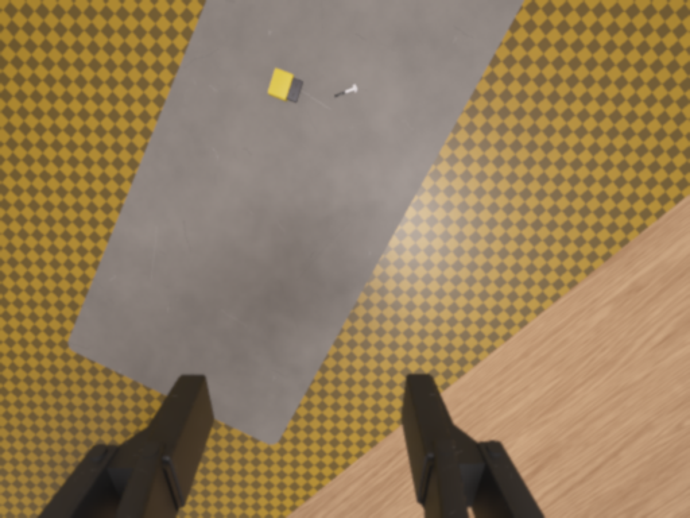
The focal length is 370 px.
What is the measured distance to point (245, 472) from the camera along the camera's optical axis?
0.429 metres

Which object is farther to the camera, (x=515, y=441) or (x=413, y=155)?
(x=515, y=441)

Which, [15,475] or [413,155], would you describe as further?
[15,475]

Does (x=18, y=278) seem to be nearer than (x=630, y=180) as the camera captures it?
No

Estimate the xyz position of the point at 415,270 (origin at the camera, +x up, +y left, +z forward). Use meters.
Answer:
(-0.012, -0.073, 0.381)

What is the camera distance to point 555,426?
1.104m

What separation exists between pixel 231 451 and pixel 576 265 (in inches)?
16.94

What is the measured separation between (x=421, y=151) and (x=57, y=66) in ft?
1.177

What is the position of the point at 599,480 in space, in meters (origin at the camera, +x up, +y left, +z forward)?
(-0.686, -0.786, 1.134)

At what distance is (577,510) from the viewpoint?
3.790ft

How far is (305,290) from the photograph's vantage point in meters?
0.384

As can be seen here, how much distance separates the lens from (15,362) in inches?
16.11

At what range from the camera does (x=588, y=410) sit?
109.2 cm

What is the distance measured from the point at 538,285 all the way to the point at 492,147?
14.9 cm

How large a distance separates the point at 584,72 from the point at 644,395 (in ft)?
3.756

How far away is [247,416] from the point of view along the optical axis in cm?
41.3

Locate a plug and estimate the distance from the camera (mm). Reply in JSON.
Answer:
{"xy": [285, 87], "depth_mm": 338}

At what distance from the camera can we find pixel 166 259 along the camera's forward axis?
381mm
